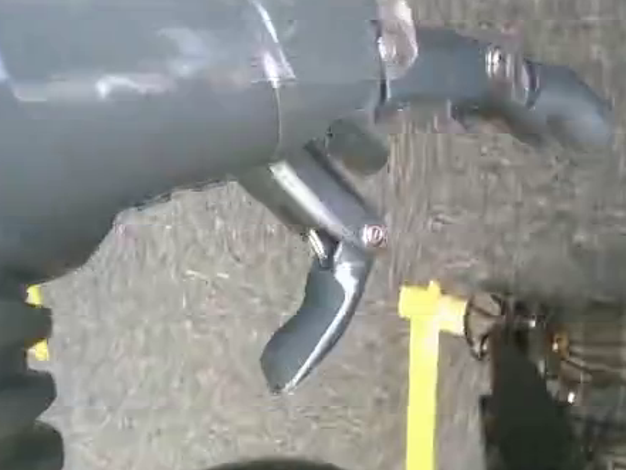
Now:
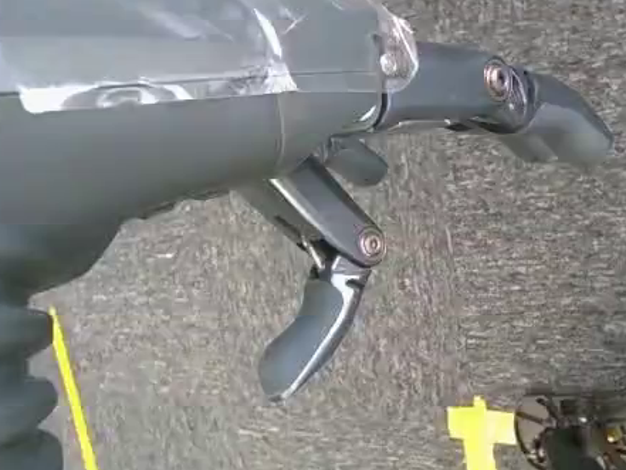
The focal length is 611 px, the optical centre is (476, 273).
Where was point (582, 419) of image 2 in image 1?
[532, 323]
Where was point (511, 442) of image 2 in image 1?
[458, 331]
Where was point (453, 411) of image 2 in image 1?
[406, 290]
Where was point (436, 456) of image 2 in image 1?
[381, 331]
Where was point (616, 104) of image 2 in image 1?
out of view
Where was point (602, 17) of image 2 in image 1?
out of view
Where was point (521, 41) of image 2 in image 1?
out of view
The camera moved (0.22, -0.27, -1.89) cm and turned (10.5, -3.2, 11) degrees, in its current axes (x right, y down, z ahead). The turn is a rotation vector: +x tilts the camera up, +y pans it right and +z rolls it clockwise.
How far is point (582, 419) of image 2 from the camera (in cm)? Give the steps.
In image 1: (532, 323)
Lens distortion: small
Without the rotation = (532, 323) rotated by (-10.5, 3.2, -11) degrees = (589, 423)
Disparity in x = 589 - 582 = 7 px, too small to triangulate
Depth ≈ 57.3 cm
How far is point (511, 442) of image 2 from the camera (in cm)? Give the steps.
In image 1: (458, 331)
Lens distortion: small
Without the rotation = (458, 331) rotated by (-10.5, 3.2, -11) degrees = (515, 446)
Disparity in x = 515 - 511 = 4 px, too small to triangulate
Depth ≈ 62.6 cm
